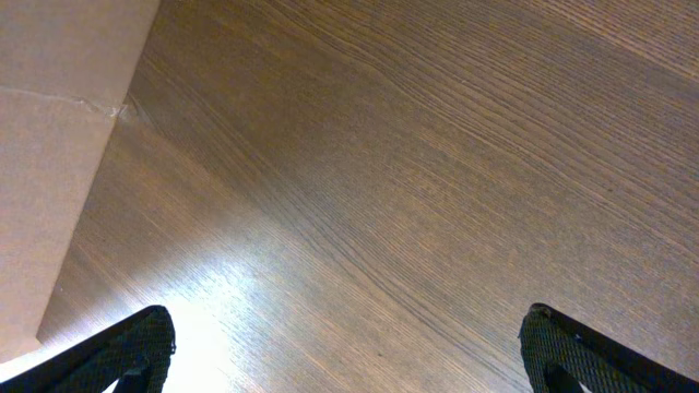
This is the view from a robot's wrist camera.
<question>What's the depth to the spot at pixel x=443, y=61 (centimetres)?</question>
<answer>30.4</answer>
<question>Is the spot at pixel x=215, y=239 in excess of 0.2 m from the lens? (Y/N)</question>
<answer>Y</answer>
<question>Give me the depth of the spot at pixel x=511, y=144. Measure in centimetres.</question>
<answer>29.0</answer>
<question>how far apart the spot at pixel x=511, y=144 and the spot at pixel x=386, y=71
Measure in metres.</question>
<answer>0.127</answer>
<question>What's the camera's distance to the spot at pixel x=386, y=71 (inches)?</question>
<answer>12.6</answer>
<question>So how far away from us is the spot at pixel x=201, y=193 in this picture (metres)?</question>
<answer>0.402</answer>
